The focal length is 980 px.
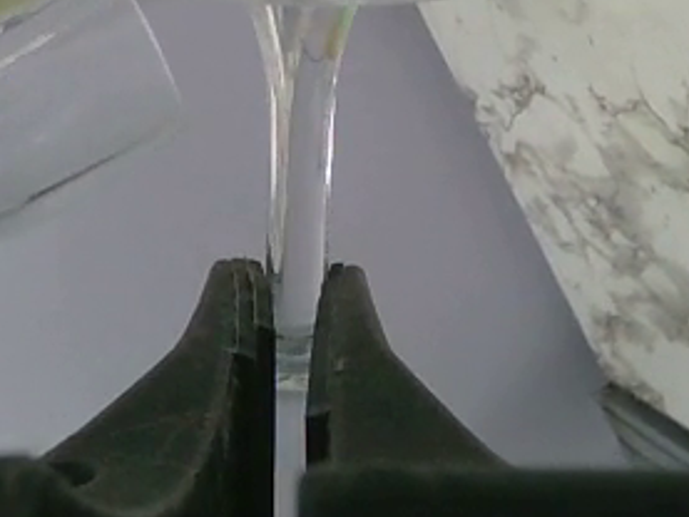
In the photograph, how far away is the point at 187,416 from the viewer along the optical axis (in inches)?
3.49

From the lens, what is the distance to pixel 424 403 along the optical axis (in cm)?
9.2

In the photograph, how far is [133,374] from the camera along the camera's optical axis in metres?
0.744

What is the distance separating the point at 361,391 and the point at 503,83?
507mm

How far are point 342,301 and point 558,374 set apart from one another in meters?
0.673

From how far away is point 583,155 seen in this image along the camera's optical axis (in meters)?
0.505

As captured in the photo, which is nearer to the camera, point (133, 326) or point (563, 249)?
point (563, 249)

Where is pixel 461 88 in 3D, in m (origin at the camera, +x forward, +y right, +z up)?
(0.678, 0.082, 0.120)

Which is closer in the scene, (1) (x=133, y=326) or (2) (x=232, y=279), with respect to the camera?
(2) (x=232, y=279)

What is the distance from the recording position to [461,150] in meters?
0.740

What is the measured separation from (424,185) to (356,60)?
10.7 centimetres

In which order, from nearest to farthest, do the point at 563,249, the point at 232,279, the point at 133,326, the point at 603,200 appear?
the point at 232,279
the point at 603,200
the point at 563,249
the point at 133,326

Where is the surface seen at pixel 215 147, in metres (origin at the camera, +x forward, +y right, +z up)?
(0.728, -0.097, 0.084)

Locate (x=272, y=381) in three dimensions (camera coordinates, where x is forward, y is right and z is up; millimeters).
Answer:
(98, -7, -12)

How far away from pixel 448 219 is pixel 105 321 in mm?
270

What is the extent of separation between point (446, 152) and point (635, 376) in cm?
21.5

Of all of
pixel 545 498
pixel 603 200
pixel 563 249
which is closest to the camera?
pixel 545 498

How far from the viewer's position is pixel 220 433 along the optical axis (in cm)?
8.4

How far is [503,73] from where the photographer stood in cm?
56.6

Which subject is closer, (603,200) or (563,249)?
(603,200)

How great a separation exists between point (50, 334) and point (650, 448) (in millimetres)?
445

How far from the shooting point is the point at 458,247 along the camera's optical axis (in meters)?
0.749

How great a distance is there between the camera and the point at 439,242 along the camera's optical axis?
0.748 metres
